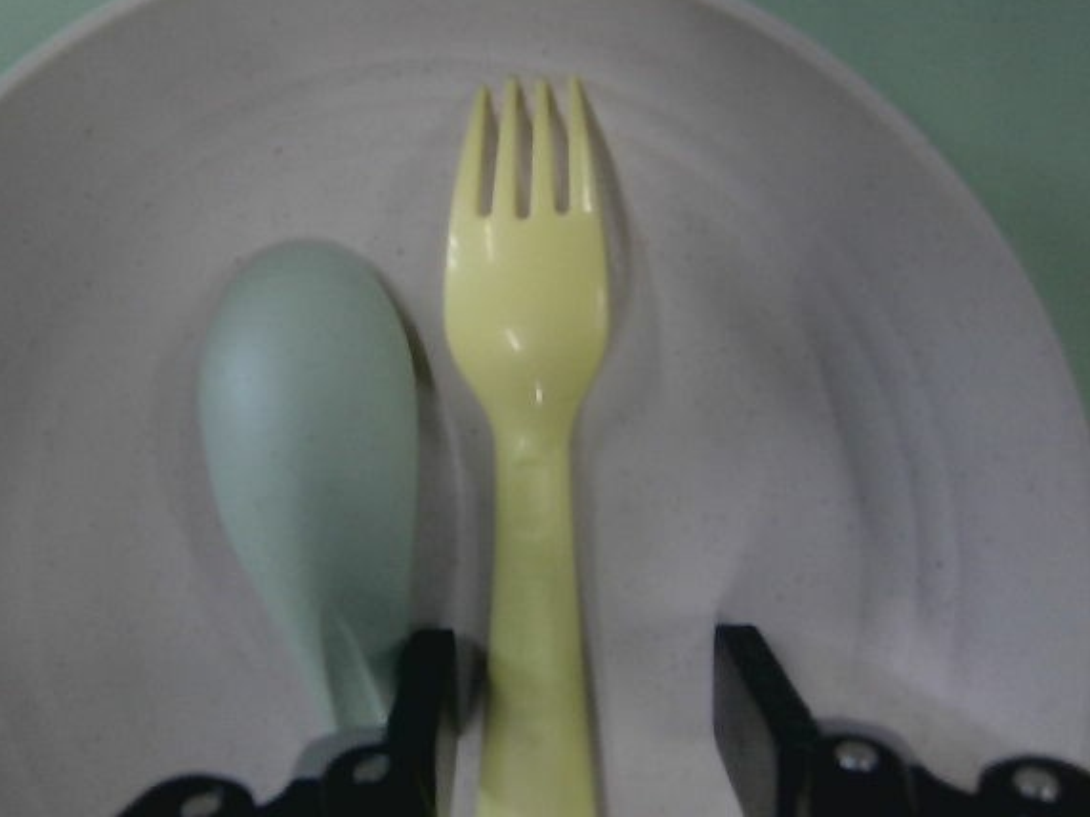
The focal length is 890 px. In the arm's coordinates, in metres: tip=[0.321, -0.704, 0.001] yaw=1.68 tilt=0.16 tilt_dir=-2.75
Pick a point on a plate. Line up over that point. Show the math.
Plate: at (831, 449)
Going straight down, the gripper lands at: (581, 680)
Error right in the picture ≈ 0.045 m
Error up in the picture ≈ 0.041 m
Picture right, in the arm's axes = (cos(yaw), sin(yaw)) = (cos(1.68), sin(1.68)) = (-0.109, 0.994)
Picture up, in the arm's axes = (-sin(yaw), cos(yaw)) = (-0.994, -0.109)
Move = error right × picture right + error up × picture up = 0.045 × (-0.109, 0.994) + 0.041 × (-0.994, -0.109) = (-0.046, 0.040) m
Goal = tip + move = (0.321, -0.704) + (-0.046, 0.040) = (0.275, -0.664) m
Length of the move = √((-0.046)² + 0.040²) = 0.061 m
Lined up before moving (within 0.02 m)? 0.061 ≥ 0.02, so no
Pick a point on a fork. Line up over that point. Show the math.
Fork: at (525, 283)
Going straight down, the gripper lands at: (581, 680)
Error right in the picture ≈ -0.007 m
Error up in the picture ≈ 0.069 m
Picture right, in the arm's axes = (cos(yaw), sin(yaw)) = (cos(1.68), sin(1.68)) = (-0.109, 0.994)
Picture up, in the arm's axes = (-sin(yaw), cos(yaw)) = (-0.994, -0.109)
Move = error right × picture right + error up × picture up = -0.007 × (-0.109, 0.994) + 0.069 × (-0.994, -0.109) = (-0.068, -0.014) m
Goal = tip + move = (0.321, -0.704) + (-0.068, -0.014) = (0.253, -0.718) m
Length of the move = √((-0.068)² + (-0.014)²) = 0.069 m
Lined up before moving (within 0.02 m)? 0.069 ≥ 0.02, so no
